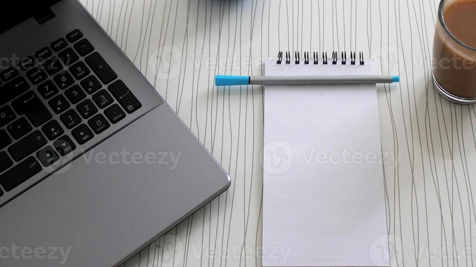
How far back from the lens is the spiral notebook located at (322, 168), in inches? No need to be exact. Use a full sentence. The distance between the lens and the spiral notebook located at (322, 168) is 27 in.
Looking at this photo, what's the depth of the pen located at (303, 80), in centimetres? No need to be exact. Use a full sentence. Along the camera's viewing axis, the pen located at (303, 80) is 72 cm out.
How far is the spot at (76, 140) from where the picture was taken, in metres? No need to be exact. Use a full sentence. The spot at (76, 140) is at a depth of 0.66 m.
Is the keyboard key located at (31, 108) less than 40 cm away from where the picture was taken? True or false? False.
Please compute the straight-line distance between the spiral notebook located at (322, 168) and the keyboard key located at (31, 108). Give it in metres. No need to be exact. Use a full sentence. The vector from the spiral notebook located at (322, 168) to the keyboard key located at (31, 108) has a length of 0.25 m.
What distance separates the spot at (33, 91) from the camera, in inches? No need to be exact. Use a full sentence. Along the camera's viewing axis, the spot at (33, 91) is 26 in out.
